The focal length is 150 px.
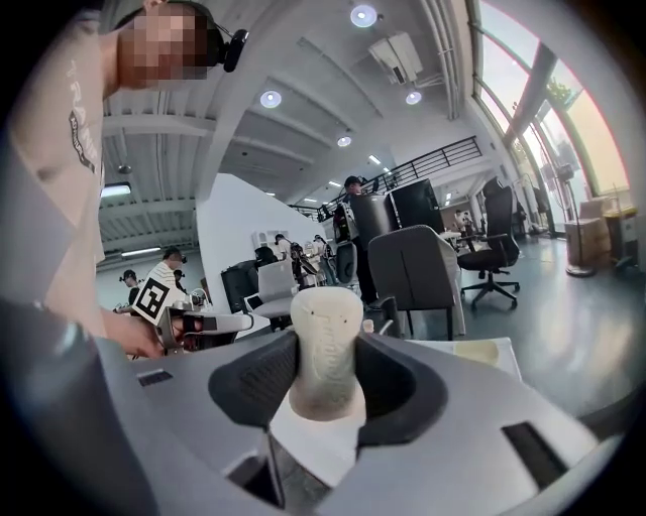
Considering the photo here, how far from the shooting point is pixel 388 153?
5583 mm

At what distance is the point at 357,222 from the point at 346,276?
752mm

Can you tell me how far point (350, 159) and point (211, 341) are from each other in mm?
8352

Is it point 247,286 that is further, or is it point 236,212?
point 236,212

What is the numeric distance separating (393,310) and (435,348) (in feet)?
0.535

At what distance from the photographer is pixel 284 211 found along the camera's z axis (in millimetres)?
4502

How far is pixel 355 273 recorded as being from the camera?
65.14 inches

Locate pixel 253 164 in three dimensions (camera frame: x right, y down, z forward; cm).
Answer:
(-313.1, -410.6, 570.7)

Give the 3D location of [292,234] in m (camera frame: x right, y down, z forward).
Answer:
(-1.012, -0.737, 4.541)

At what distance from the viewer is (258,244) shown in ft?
11.634

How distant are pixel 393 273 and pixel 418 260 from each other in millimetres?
140

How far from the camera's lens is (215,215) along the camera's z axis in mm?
2551

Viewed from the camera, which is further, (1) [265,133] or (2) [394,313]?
(1) [265,133]

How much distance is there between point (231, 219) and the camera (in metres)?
2.982

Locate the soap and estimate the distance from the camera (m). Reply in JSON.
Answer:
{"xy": [326, 343], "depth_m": 0.095}

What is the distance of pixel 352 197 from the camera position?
1148mm

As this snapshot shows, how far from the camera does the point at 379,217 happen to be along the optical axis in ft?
3.940

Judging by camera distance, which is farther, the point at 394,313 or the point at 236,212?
the point at 236,212
